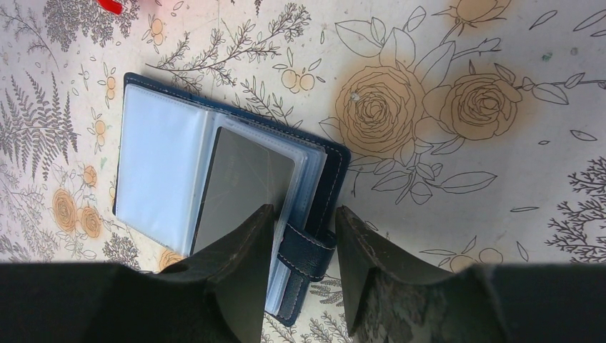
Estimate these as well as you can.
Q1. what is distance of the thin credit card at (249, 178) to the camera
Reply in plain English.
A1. 6.3 inches, roughly.

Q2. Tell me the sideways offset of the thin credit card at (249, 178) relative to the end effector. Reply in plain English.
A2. 1.1 inches to the left, approximately.

